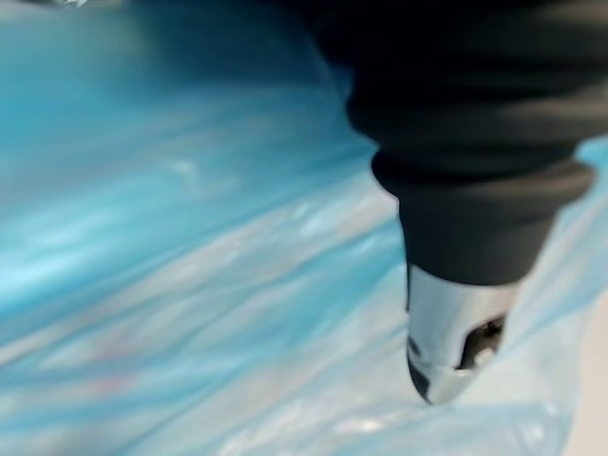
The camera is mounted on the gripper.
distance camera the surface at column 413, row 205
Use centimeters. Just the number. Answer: 8.2
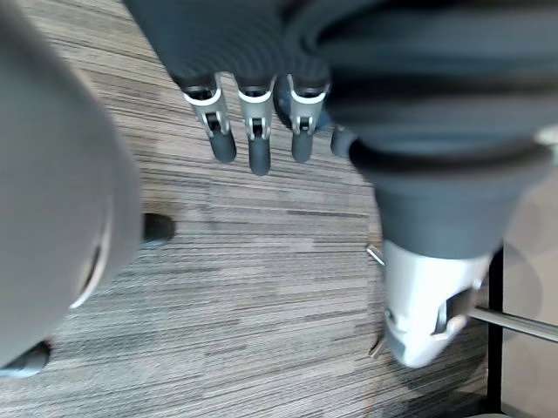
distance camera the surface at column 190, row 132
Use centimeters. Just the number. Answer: 58.4
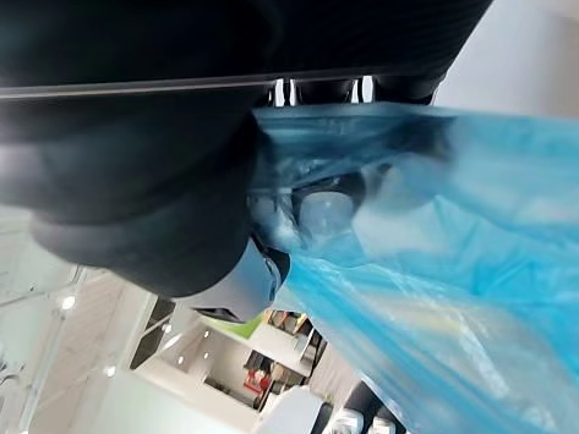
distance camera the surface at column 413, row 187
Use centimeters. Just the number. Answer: 8.1
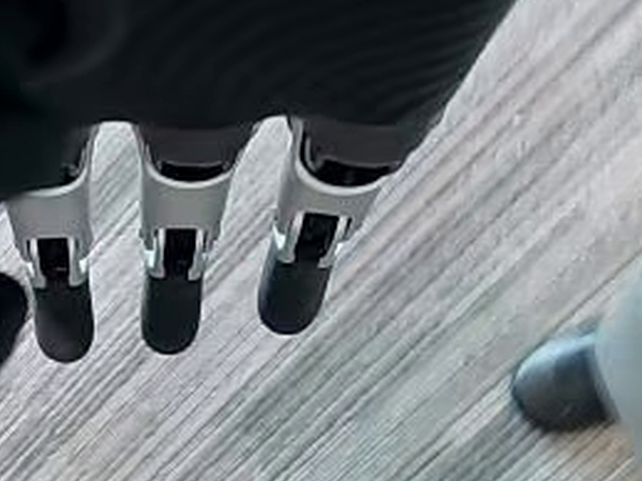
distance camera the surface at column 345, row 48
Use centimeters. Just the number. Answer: 7.4
